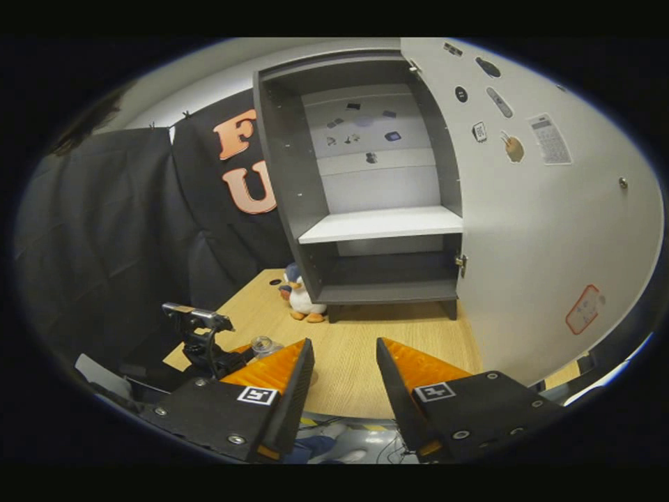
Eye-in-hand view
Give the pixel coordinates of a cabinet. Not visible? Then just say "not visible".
x=380, y=286
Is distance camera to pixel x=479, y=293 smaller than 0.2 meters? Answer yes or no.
No
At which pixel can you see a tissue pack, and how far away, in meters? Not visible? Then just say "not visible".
not visible
